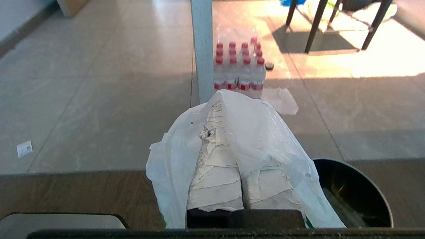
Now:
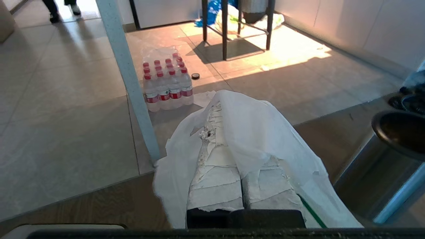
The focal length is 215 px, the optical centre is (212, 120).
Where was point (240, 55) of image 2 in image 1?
[327, 51]
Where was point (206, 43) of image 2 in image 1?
[288, 29]
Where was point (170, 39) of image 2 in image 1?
[249, 16]
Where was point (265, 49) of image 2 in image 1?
[361, 48]
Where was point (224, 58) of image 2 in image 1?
[307, 51]
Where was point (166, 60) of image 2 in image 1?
[243, 45]
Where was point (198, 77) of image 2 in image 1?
[271, 68]
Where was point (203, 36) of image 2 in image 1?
[287, 19]
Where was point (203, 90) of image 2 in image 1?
[274, 86]
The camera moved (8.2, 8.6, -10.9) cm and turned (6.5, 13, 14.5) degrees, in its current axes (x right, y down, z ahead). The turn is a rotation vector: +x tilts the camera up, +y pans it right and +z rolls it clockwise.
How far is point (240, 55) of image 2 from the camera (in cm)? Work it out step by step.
Match in image 1: (327, 51)
Lens distortion: small
Corrected for the turn = (327, 51) rotated by (-6.5, -13, -14.5) degrees = (253, 63)
Shift in x = 253 - 240 = 13 px
Pixels from centre = 253 - 212 = 41 px
Depth = (focal length · move right - pixels from centre · move ahead) / shift = (215 · 8.2 - 41 · (-10.9)) / 13 = (1763 - (-446.9)) / 13 = 2209.9 / 13 = 170.0 cm
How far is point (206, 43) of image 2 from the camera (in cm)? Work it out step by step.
Match in image 1: (288, 29)
Lens distortion: small
Corrected for the turn = (288, 29) rotated by (-6.5, -13, -14.5) degrees = (215, 51)
Shift in x = 215 - 206 = 9 px, too small to triangulate
Estimated depth ≈ 187.4 cm
